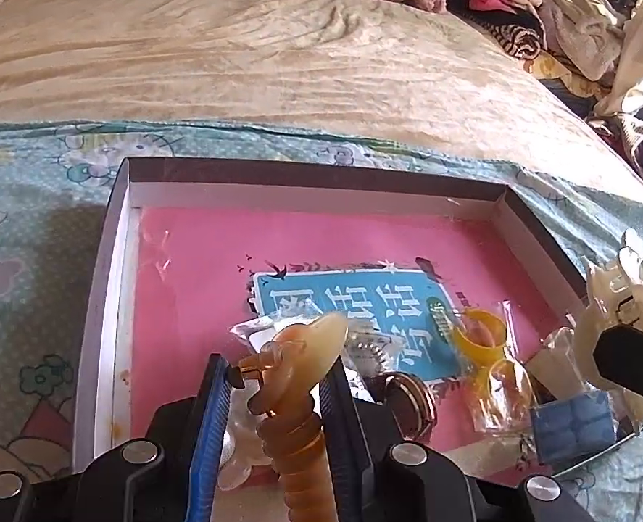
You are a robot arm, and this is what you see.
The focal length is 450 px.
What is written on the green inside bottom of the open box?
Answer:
The inside bottom of the box is pink, not green.
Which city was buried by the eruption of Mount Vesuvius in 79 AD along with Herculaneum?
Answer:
Pompeii was buried by the eruption along with Herculaneum.
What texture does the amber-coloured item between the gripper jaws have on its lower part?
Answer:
Ribbed, with rounded ridges
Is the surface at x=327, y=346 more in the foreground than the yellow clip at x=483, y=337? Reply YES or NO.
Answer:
YES
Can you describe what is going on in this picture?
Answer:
A black gripper with blue on one jaw is at an amber, ribbed item over an open, pink-lined box of small accessories, some in clear plastic, which rests on a patterned cloth on a bed.
